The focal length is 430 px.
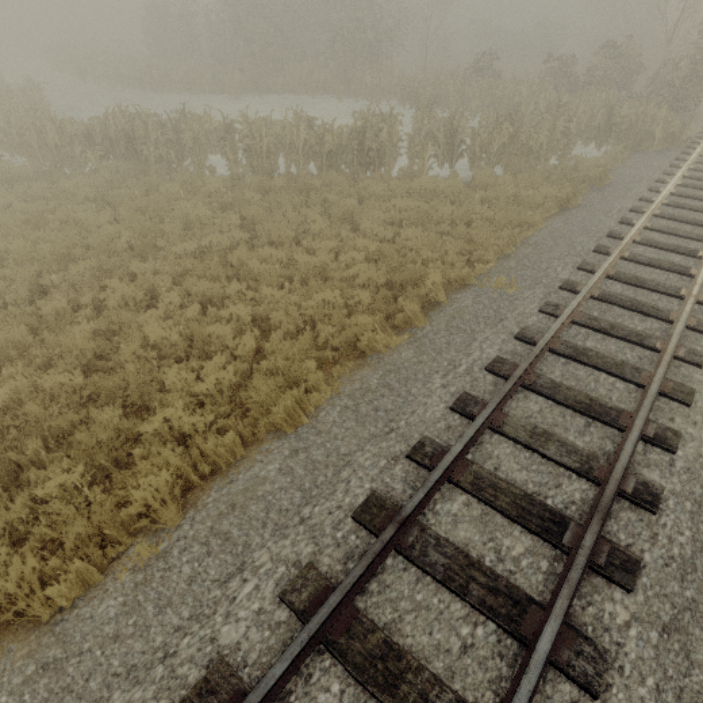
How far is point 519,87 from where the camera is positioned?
23166 mm

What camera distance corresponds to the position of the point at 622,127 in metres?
18.8

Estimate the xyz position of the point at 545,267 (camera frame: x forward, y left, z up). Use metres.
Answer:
(9.32, -4.16, 1.79)

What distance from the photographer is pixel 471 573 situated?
3.99 meters

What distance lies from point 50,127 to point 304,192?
30.6 feet

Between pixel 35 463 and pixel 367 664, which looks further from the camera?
pixel 35 463

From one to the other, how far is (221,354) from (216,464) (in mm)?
2305

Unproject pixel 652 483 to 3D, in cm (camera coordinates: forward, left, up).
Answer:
(476, -337, -148)

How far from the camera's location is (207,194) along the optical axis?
45.3 ft

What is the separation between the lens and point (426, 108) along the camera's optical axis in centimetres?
1688

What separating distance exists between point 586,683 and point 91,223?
13.4 m

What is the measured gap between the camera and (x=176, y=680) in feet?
11.1

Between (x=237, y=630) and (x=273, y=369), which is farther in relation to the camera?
(x=273, y=369)

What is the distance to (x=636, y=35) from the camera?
109ft

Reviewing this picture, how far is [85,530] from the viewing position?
4.60 m

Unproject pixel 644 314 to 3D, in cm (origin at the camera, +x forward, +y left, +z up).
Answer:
(752, -510, 63)

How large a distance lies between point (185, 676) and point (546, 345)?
615 cm

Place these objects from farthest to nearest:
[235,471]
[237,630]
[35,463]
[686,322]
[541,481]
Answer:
[686,322], [35,463], [235,471], [541,481], [237,630]

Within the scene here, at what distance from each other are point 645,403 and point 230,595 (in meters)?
5.39

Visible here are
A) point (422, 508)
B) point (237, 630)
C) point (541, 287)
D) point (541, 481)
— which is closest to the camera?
point (237, 630)

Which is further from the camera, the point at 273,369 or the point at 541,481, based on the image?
the point at 273,369

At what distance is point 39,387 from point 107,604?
374 centimetres
